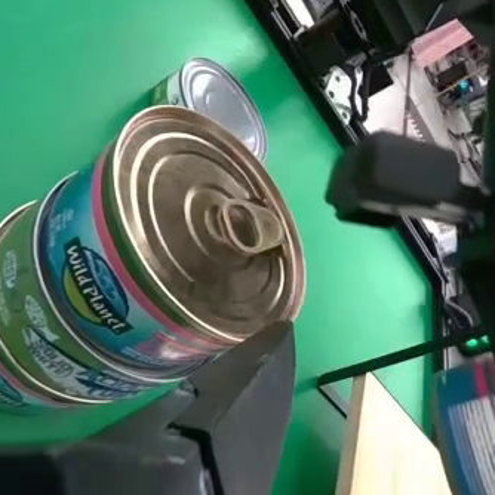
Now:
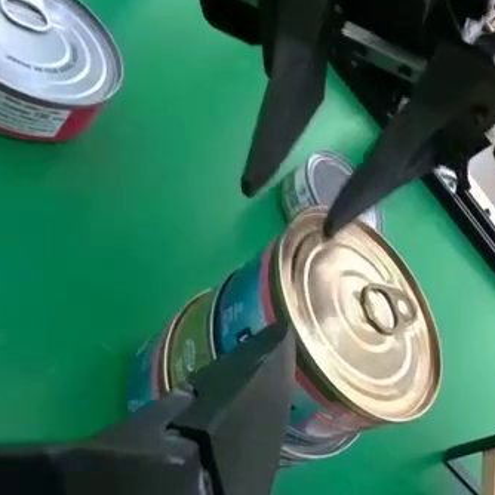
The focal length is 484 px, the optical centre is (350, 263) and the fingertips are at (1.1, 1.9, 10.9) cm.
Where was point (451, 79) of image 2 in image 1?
out of view
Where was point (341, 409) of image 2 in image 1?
[192, 333]
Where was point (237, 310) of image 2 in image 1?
[66, 218]
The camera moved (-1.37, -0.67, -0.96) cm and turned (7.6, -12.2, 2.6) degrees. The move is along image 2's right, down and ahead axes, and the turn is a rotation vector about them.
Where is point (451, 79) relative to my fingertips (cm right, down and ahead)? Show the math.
Match in image 1: out of view, so can't triangulate
Depth ~ 16.8 cm
Right of the camera = (x - centre x) * depth / focal length = (451 - 350) * 16.8 / 484 = 3.5 cm
Down from the camera = (y - centre y) * depth / focal length = (79 - 263) * 16.8 / 484 = -6.4 cm
From the fingertips = (right, down, depth) - fingertips = (3.5, -6.4, 16.8) - (1.1, 1.9, 10.9) = (2.4, -8.3, 5.9) cm
Between the fingers? no
